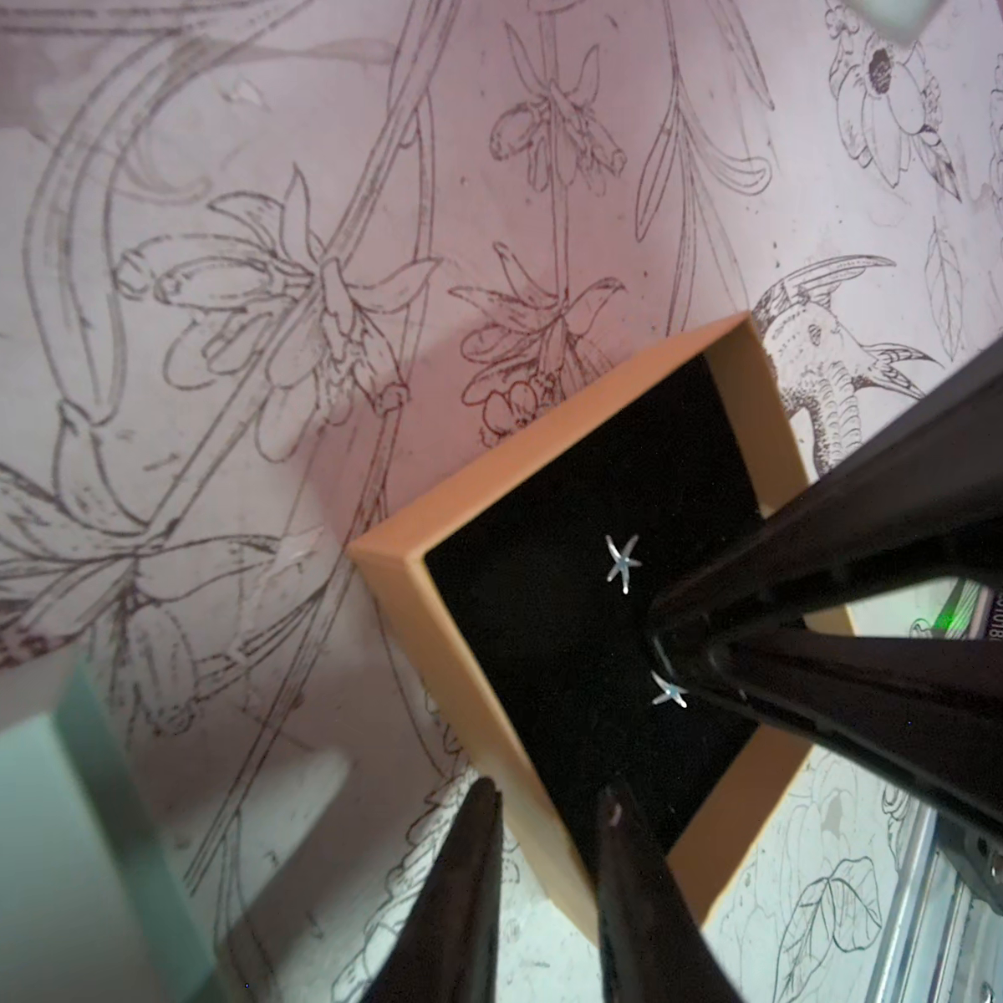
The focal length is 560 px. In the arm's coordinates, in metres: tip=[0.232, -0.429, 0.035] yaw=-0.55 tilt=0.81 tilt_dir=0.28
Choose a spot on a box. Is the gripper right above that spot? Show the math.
Box: pixel (664, 457)
Going straight down, the gripper lands at: (550, 810)
Error right in the picture ≈ 0.037 m
Error up in the picture ≈ 0.060 m
Picture right, in the arm's axes = (cos(yaw), sin(yaw)) = (cos(-0.55), sin(-0.55)) = (0.853, -0.523)
Picture up, in the arm's axes = (-sin(yaw), cos(yaw)) = (0.523, 0.853)
Move = error right × picture right + error up × picture up = 0.037 × (0.853, -0.523) + 0.060 × (0.523, 0.853) = (0.063, 0.032) m
New position = tip + move = (0.232, -0.429) + (0.063, 0.032) = (0.295, -0.397) m
Distance to move = √(0.063² + 0.032²) = 0.071 m
Lined up (within 0.02 m)? 0.071 ≥ 0.02, so no
